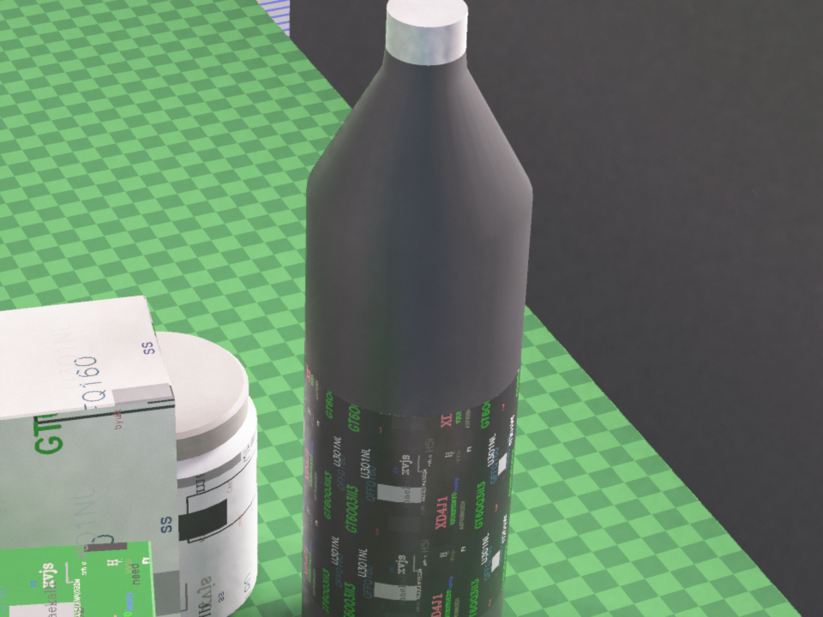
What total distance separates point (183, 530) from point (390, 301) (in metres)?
0.171

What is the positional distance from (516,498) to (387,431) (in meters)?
0.215

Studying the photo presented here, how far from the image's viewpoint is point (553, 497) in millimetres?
1162

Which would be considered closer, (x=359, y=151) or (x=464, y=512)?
(x=359, y=151)

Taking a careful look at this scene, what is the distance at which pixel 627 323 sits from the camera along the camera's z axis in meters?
1.562

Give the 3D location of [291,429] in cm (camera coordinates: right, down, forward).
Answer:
(-5.9, 6.0, 119.9)

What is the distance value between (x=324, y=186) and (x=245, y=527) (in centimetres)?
19.9

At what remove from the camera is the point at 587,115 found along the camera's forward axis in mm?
1549

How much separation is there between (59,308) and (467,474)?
17.8cm

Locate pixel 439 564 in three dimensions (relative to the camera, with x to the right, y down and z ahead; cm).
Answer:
(1.1, 10.5, 99.8)

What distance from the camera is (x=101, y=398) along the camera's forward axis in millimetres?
879

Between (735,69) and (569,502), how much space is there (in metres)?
0.328

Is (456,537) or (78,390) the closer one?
(78,390)

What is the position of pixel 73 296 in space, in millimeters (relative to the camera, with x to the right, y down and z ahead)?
(-179, -6, 1288)

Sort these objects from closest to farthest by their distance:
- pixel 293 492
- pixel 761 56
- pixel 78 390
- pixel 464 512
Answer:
pixel 78 390 < pixel 464 512 < pixel 293 492 < pixel 761 56

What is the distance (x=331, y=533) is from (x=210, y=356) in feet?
0.342

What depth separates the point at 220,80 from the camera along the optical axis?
148.7 cm

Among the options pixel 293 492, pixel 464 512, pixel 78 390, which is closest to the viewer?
pixel 78 390

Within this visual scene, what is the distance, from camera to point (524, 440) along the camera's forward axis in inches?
47.19

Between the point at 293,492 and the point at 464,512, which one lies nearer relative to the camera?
the point at 464,512

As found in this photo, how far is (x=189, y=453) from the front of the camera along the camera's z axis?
1.016 m

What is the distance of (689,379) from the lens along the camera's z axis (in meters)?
1.501

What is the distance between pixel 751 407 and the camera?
4.717ft
